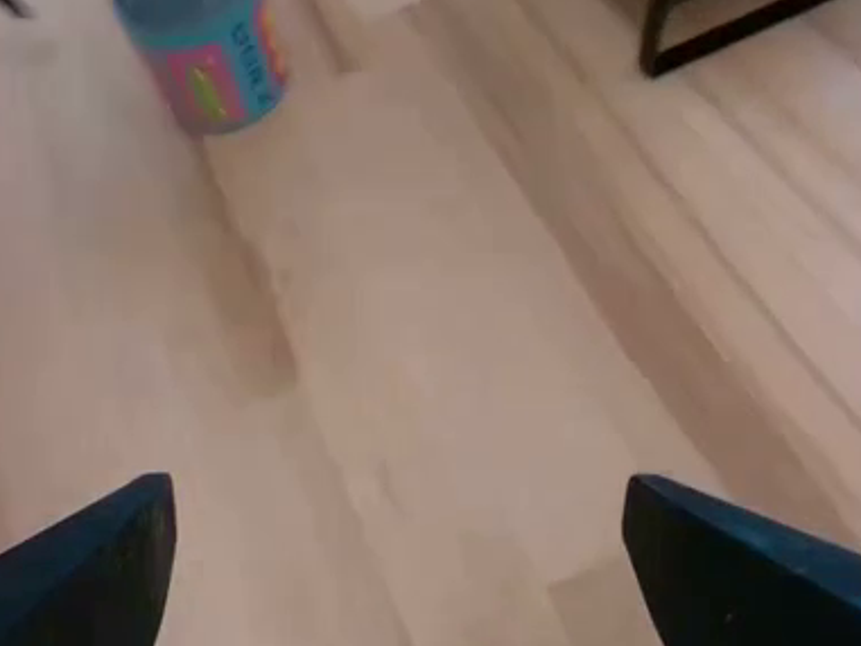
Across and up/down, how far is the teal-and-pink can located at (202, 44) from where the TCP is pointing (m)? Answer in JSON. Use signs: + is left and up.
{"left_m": 0.067, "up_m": 0.077}
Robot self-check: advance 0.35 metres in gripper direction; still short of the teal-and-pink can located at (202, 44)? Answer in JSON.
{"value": false}
